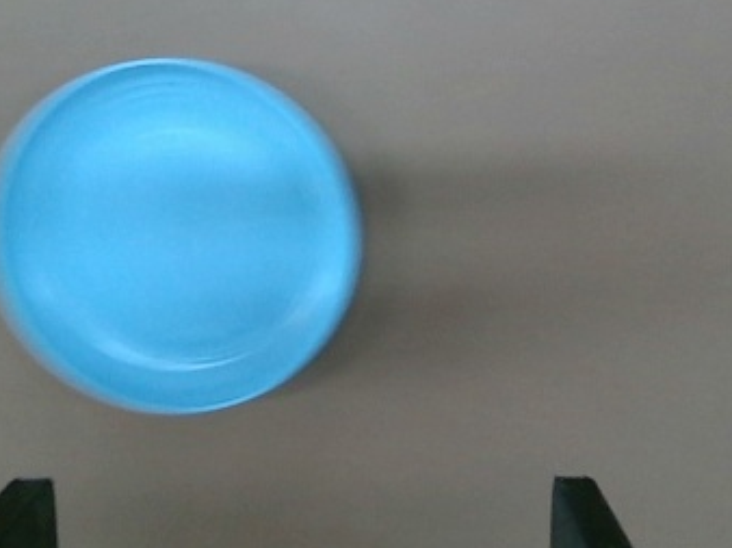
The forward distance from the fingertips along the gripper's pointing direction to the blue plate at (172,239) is 0.307m.
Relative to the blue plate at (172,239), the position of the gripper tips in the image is lower.
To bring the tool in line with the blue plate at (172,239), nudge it left.
